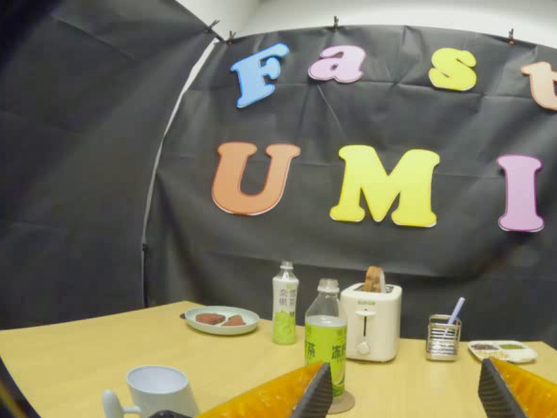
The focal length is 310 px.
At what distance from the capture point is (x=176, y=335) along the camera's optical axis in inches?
25.72

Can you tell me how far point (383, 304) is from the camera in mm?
568

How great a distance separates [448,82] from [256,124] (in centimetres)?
72.3

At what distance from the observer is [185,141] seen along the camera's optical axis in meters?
1.216

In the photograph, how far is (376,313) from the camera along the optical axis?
0.570m

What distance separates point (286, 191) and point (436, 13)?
1.131 meters

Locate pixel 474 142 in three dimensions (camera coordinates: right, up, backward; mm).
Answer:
(600, 269, -813)

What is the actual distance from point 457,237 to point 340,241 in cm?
35.5

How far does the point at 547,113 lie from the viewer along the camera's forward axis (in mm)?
704

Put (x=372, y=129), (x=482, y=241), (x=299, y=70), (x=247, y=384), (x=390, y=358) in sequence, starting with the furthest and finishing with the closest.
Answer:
(x=299, y=70) > (x=372, y=129) > (x=482, y=241) > (x=390, y=358) > (x=247, y=384)

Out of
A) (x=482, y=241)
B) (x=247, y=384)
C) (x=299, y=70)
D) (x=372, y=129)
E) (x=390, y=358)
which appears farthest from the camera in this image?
(x=299, y=70)

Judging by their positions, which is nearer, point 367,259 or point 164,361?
point 164,361

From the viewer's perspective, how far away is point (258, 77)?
46.93 inches

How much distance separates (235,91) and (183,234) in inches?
26.59

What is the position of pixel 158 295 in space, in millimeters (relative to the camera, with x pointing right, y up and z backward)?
(-515, -354, -1114)

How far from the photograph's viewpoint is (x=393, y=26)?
104.7cm

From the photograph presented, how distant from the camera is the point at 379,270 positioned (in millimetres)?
703

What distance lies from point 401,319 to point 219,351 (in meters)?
0.539

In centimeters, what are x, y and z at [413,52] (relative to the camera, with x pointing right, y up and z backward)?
(44.1, 72.9, -98.0)

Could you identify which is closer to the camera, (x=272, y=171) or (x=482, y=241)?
(x=482, y=241)

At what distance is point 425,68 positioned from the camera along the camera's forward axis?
0.943 meters

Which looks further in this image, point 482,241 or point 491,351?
point 482,241

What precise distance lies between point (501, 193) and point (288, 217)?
0.674 m
